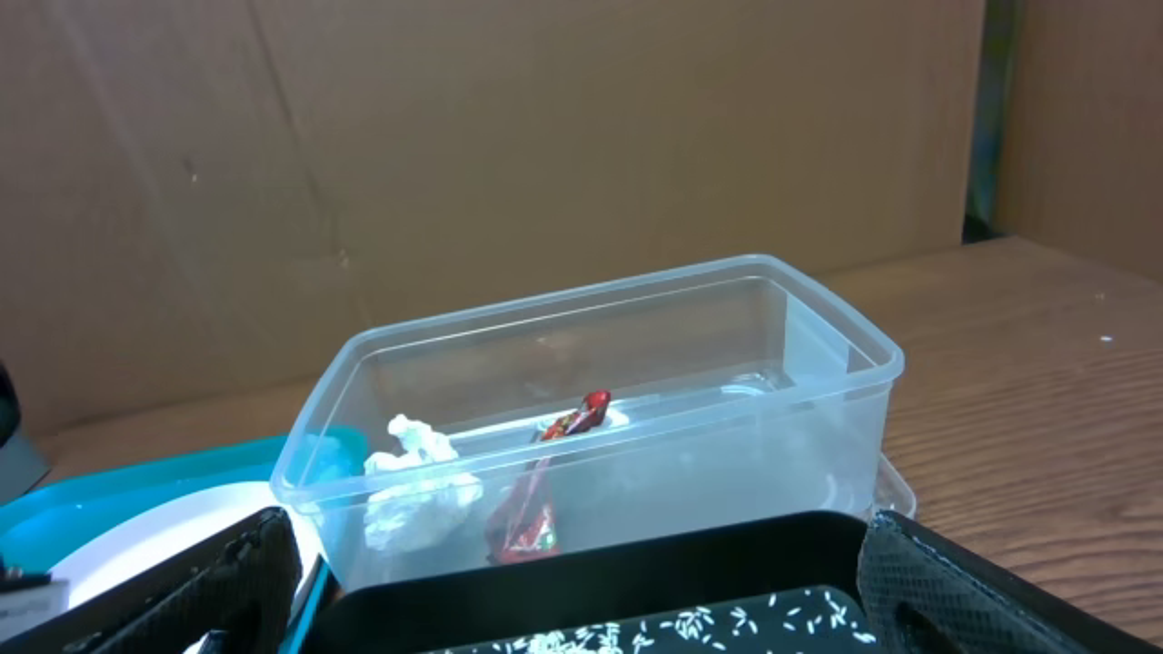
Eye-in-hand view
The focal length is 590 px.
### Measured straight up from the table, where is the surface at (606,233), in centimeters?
It's 9.1 centimeters up.

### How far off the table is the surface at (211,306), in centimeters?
It's 9.9 centimeters up.

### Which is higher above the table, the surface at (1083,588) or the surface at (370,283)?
It's the surface at (370,283).

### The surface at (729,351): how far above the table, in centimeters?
It's 3.4 centimeters up.

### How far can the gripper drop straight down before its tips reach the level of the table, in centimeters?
The drop is 18.7 centimeters.

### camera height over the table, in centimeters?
It's 25.7 centimeters up.

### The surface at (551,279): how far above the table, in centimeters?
It's 5.5 centimeters up.

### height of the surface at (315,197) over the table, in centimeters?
Its height is 18.2 centimeters.

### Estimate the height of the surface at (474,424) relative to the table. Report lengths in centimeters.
It's 1.7 centimeters up.

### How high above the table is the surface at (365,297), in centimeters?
Its height is 7.6 centimeters.

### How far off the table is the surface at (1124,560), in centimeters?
It's 0.0 centimeters up.

